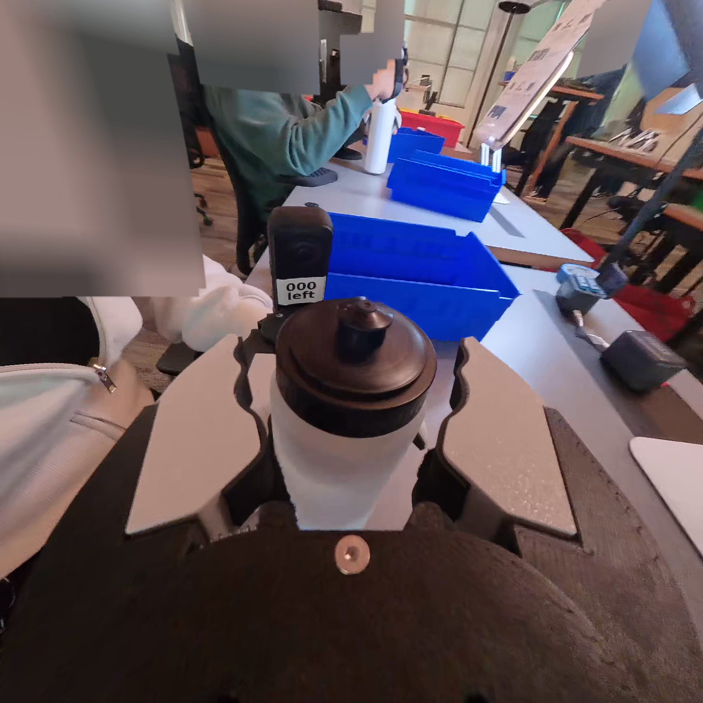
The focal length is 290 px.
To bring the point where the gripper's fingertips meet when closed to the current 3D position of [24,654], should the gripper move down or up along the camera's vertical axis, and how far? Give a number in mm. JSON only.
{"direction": "down", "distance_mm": 52}

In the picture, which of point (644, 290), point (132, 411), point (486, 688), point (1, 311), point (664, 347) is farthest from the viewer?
point (644, 290)

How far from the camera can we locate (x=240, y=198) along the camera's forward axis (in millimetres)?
1001

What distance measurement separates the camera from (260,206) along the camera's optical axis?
993mm

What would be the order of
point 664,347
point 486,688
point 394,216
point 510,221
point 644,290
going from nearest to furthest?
point 486,688
point 664,347
point 394,216
point 510,221
point 644,290

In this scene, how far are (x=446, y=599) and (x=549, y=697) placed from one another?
0.047ft

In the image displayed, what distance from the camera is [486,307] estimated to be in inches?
16.12

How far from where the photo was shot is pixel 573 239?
2350mm

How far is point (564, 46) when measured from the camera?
75.5 centimetres

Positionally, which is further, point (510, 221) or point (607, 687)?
point (510, 221)

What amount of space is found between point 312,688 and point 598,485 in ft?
0.222

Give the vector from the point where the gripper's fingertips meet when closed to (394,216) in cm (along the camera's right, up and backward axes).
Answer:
(11.2, 33.4, -60.2)

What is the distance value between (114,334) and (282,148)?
739 millimetres

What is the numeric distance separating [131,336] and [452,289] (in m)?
0.359

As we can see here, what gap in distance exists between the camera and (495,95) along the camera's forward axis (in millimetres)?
4814

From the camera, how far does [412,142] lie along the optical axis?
1187 millimetres

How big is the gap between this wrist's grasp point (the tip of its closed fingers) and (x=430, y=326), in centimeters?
32.0

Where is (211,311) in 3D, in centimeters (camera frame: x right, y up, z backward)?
(-16.1, 4.6, -33.9)

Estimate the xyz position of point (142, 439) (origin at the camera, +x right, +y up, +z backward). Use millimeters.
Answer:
(-53, -22, -75)

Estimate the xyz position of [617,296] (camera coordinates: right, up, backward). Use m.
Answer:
(1.571, 0.323, -1.742)

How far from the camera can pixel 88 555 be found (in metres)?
0.053

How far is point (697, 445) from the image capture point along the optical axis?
373 mm

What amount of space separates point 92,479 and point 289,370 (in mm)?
58

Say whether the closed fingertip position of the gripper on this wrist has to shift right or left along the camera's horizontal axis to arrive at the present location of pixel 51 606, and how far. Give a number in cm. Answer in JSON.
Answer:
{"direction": "left", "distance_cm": 4.6}

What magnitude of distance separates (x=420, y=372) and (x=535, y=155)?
4693 mm

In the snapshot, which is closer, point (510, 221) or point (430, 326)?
point (430, 326)

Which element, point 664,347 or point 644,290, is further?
point 644,290
